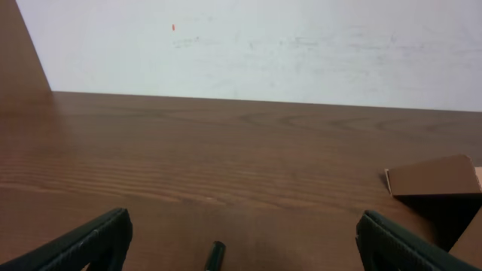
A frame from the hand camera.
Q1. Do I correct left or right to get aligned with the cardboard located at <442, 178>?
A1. Right.

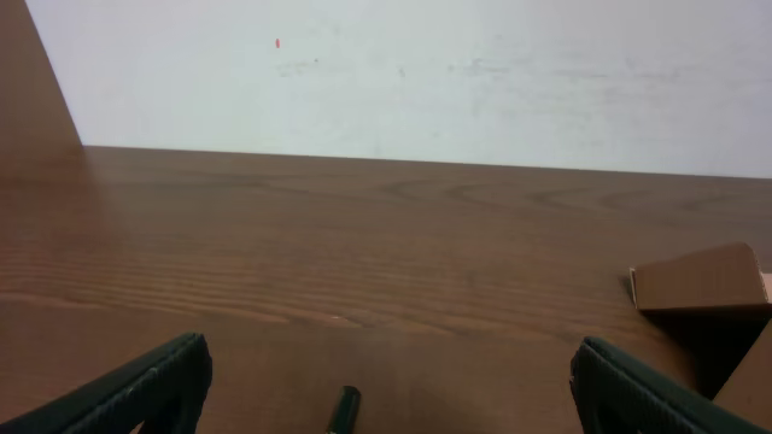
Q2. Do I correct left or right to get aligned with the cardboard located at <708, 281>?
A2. Right.

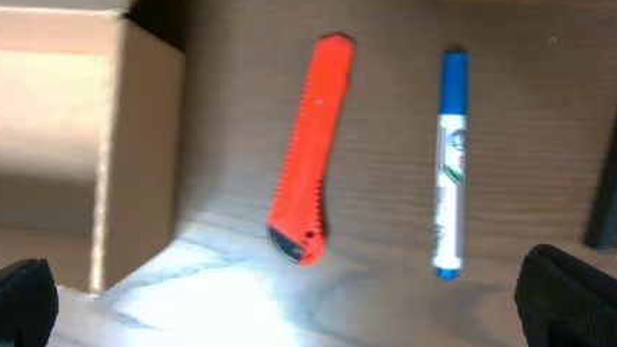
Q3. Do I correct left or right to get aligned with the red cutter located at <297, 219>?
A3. Right.

